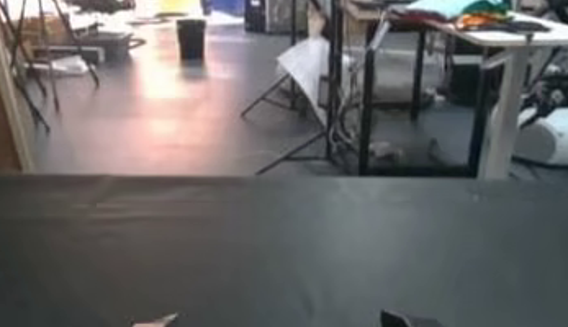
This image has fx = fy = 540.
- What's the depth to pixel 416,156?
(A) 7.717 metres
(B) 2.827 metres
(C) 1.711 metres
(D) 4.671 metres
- B
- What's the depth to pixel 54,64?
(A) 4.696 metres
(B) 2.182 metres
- A
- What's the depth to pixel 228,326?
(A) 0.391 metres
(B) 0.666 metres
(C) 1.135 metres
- A
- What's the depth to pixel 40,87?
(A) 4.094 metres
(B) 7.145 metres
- A
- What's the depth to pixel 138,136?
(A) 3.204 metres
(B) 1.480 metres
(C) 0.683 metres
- A
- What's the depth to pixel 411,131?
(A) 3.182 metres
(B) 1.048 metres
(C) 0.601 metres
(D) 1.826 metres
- A
